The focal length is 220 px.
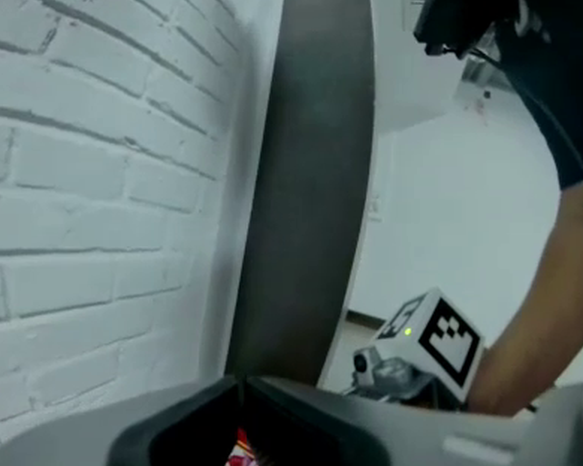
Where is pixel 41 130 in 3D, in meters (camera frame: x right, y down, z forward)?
(-0.212, -0.108, 0.119)

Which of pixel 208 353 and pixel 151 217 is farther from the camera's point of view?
pixel 208 353

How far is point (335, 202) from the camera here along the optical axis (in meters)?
0.387

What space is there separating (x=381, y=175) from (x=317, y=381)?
108.93 inches

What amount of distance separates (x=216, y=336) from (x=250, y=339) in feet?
0.231

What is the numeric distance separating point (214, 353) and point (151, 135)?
41.1cm

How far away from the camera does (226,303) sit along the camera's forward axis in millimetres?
411

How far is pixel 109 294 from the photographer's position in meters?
0.203

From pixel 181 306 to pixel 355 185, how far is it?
0.349 meters

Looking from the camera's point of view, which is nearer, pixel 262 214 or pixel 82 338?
pixel 82 338

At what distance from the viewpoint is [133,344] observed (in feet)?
0.785

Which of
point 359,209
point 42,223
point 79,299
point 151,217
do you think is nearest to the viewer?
point 42,223

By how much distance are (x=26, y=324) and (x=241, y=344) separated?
1.232ft

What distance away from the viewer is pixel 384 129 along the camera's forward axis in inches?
108.08

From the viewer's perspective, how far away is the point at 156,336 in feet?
0.915

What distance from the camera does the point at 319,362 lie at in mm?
369

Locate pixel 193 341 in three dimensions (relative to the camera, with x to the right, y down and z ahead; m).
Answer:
(-0.180, 0.207, 0.367)

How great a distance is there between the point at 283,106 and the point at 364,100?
0.481 feet

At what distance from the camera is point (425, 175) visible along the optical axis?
2528 mm

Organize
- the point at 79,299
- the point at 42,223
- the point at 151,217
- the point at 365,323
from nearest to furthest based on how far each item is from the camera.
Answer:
the point at 42,223, the point at 79,299, the point at 151,217, the point at 365,323

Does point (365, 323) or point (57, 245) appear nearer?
point (57, 245)

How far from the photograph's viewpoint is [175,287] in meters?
0.311

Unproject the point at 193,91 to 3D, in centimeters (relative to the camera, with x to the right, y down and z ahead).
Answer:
(-13.3, -21.9, 29.8)
